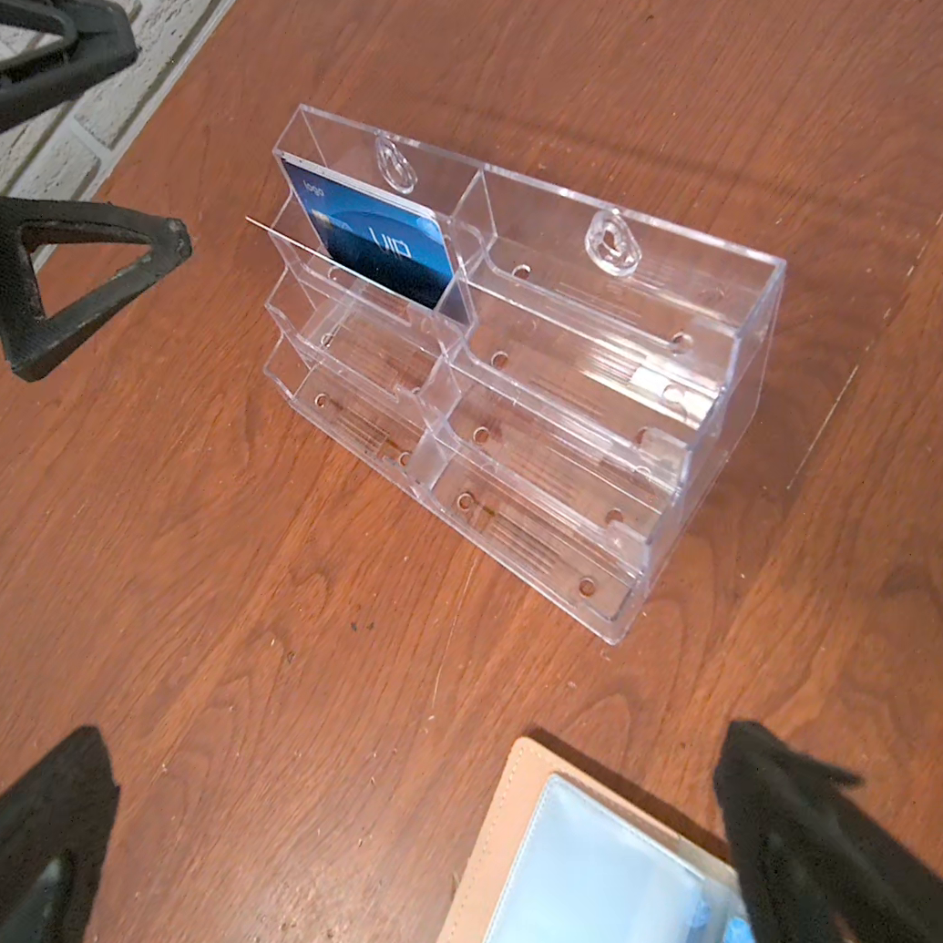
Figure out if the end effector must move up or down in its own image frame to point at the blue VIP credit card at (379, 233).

up

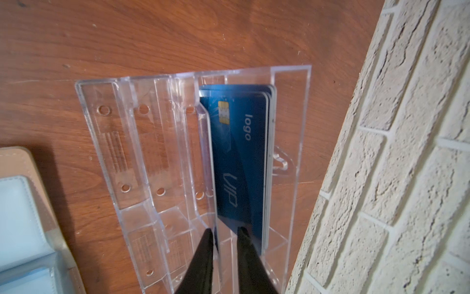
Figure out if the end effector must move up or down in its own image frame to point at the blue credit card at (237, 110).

up

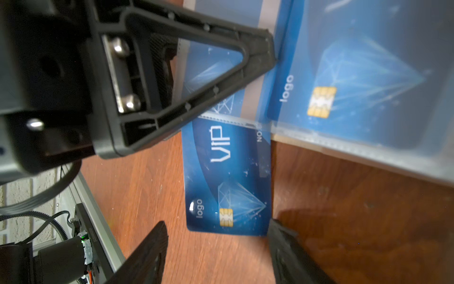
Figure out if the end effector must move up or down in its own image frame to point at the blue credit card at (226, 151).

up

